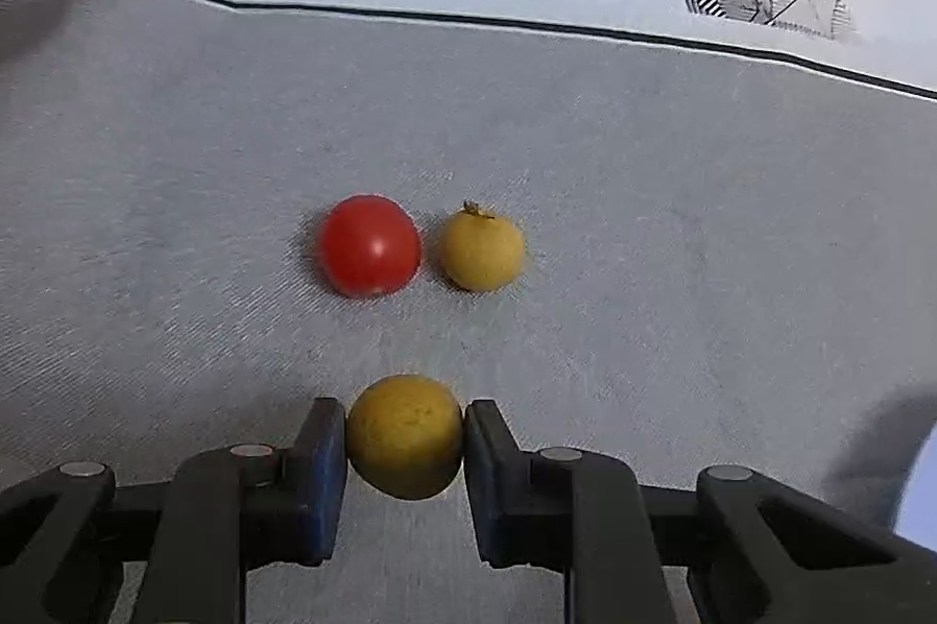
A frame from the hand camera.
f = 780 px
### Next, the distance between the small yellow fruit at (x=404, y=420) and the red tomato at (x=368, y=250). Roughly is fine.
0.10 m

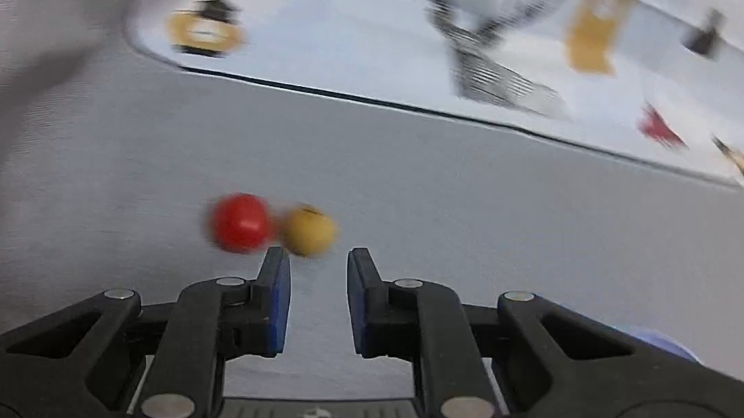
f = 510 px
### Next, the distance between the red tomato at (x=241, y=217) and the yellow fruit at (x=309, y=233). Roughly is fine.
0.04 m

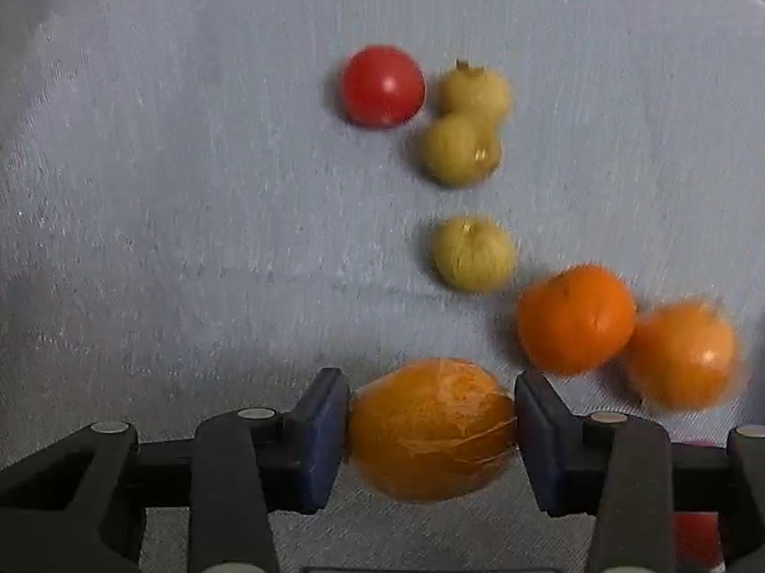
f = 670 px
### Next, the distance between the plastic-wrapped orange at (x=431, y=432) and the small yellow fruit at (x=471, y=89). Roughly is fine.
0.15 m

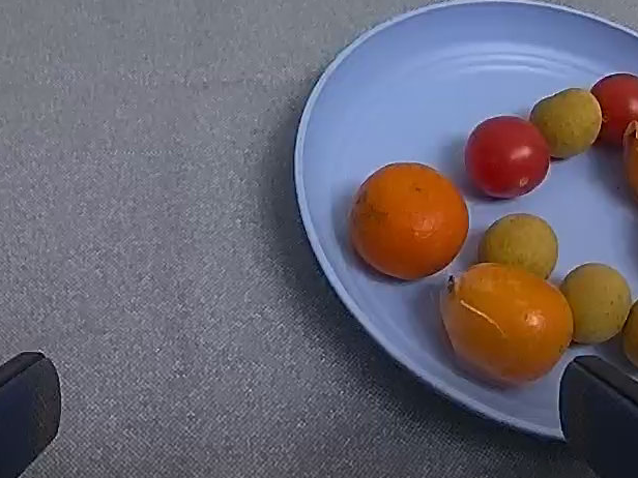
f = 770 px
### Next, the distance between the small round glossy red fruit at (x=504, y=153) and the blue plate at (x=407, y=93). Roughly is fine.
0.05 m

